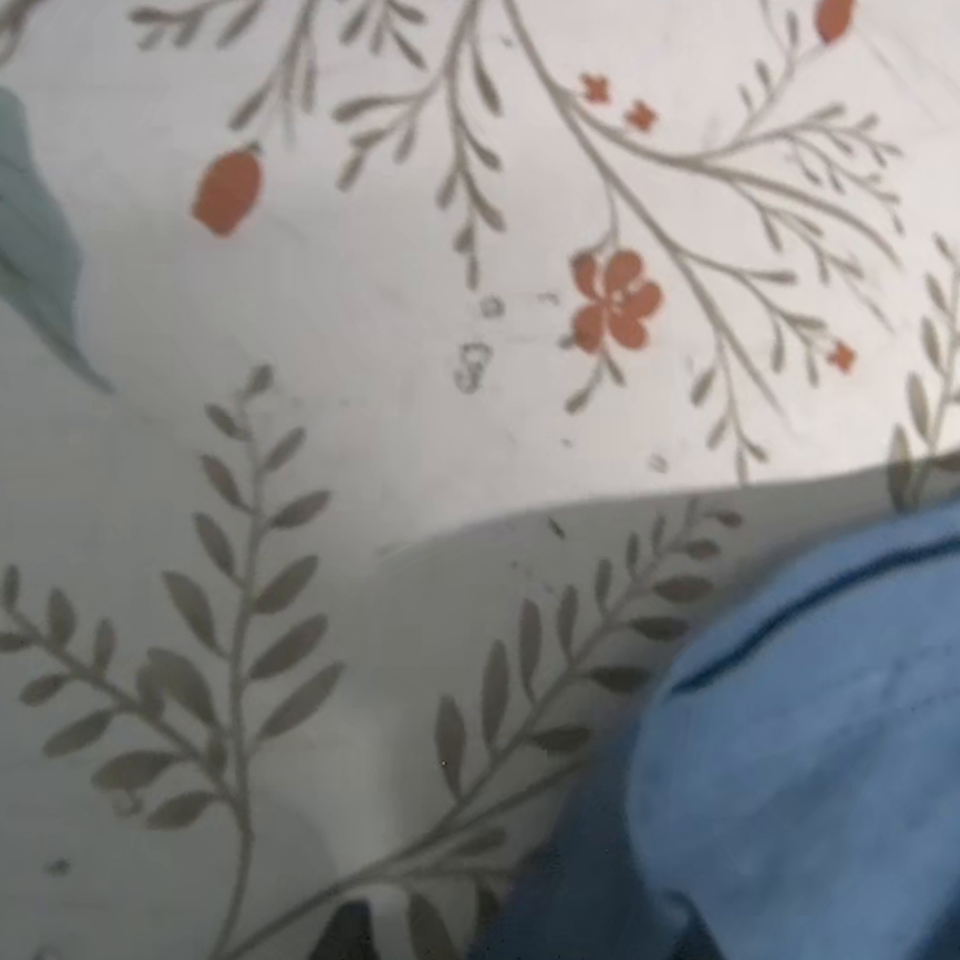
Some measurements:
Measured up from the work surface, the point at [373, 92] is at 0.0 centimetres.
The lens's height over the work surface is 10.4 centimetres.
